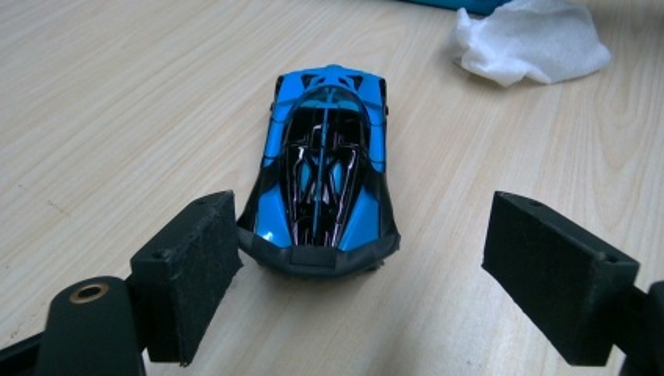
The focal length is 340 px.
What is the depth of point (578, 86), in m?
0.232
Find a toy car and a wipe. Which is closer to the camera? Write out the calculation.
Toy car: pixel (317, 224), depth ≈ 14.4 cm
Wipe: pixel (536, 43), depth ≈ 22.1 cm
Compare the depths: 14.4 < 22.1
Closer to the camera: toy car
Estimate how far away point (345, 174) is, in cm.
15.6
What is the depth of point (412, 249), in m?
0.167
